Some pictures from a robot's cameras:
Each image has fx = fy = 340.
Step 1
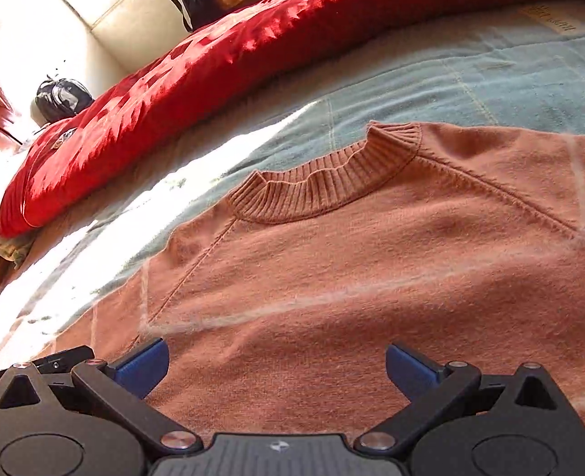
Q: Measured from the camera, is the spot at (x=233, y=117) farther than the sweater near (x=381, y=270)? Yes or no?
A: yes
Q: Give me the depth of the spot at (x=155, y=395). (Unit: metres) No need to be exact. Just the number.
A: 0.24
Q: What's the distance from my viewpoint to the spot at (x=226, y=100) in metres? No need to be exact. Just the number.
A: 0.54
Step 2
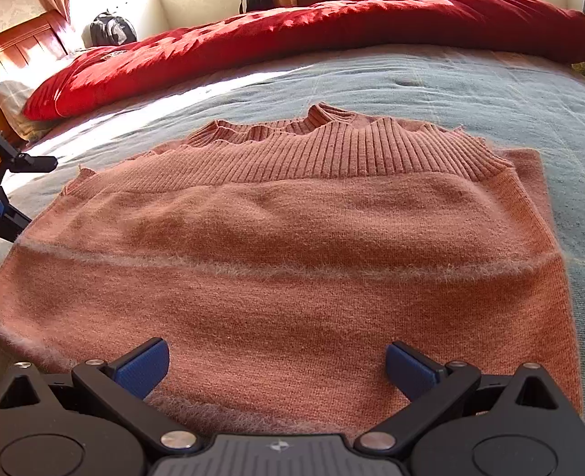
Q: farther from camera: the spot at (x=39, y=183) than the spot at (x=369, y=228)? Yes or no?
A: yes
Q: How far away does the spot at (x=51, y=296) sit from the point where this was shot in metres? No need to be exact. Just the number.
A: 0.23
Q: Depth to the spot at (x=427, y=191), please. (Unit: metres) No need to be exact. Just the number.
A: 0.21
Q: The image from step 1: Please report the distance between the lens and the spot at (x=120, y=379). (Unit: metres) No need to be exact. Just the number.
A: 0.09
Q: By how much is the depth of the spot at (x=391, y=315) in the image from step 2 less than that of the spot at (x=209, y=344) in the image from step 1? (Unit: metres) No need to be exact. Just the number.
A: 0.08
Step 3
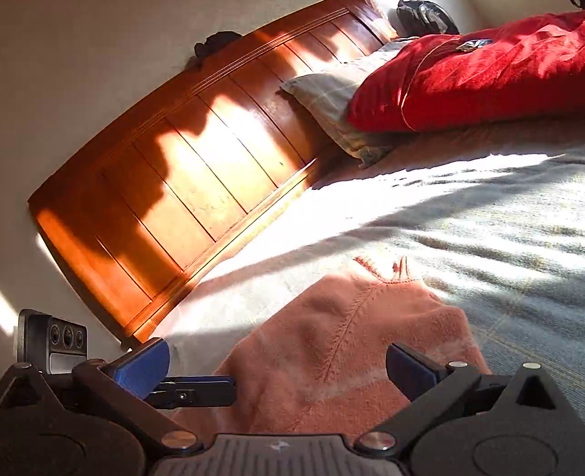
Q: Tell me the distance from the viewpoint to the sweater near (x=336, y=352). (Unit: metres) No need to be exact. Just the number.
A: 0.27
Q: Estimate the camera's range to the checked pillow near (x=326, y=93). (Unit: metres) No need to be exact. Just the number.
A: 0.98
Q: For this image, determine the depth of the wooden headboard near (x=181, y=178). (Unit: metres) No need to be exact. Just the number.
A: 0.95
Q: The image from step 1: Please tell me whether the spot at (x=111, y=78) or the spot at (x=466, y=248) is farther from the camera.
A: spot at (x=111, y=78)
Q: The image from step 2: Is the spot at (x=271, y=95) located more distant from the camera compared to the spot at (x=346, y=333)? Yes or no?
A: yes
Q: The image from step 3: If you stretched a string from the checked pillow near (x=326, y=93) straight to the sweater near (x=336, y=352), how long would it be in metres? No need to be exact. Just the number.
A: 0.89
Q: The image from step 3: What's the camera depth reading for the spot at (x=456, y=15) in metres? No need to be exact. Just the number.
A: 1.51
